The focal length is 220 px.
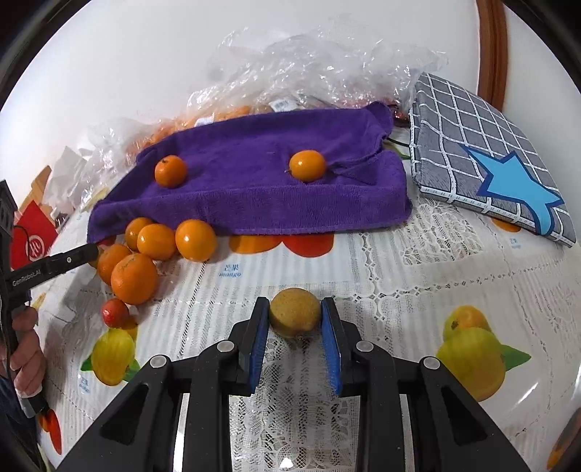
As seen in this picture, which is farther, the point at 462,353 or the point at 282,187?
the point at 282,187

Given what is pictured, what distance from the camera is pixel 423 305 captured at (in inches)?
4.60

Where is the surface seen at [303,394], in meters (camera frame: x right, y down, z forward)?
(0.005, 0.075, 0.096)

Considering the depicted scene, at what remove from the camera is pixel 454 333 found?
0.10 metres

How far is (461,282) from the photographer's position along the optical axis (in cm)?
12.0

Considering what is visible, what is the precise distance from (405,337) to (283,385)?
7.2 centimetres

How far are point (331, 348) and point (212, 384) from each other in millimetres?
46

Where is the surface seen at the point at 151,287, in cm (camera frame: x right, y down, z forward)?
(-10.6, 3.0, 14.0)

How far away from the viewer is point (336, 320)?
9.1 centimetres

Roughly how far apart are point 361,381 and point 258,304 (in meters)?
0.06

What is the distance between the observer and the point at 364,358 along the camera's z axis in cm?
6.8

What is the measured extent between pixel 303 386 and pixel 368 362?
51mm

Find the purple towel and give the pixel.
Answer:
(254, 181)

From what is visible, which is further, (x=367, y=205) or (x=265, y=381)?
(x=367, y=205)

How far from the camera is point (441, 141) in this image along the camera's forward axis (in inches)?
8.24

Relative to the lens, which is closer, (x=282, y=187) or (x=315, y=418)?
(x=315, y=418)

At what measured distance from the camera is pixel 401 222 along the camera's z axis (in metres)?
0.16

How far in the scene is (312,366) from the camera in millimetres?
106
